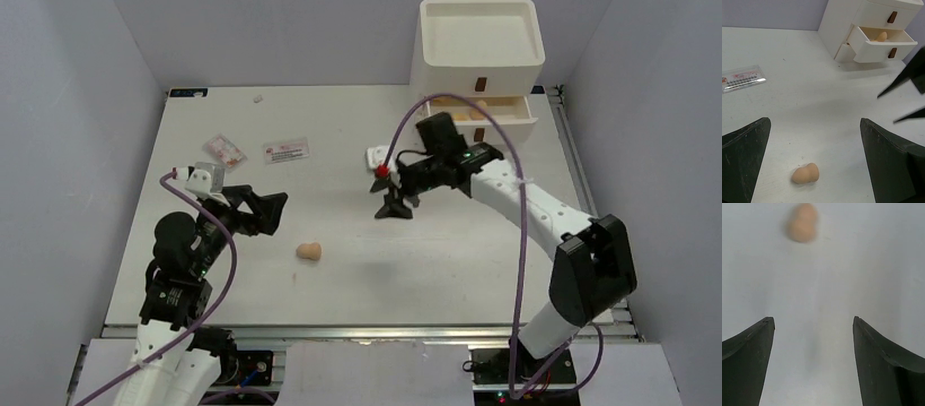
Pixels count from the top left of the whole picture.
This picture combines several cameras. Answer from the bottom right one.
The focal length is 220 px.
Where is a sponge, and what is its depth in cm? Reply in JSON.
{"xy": [802, 222], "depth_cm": 32.8}
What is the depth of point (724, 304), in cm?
30.5
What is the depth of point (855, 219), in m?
0.352
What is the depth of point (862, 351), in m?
0.119
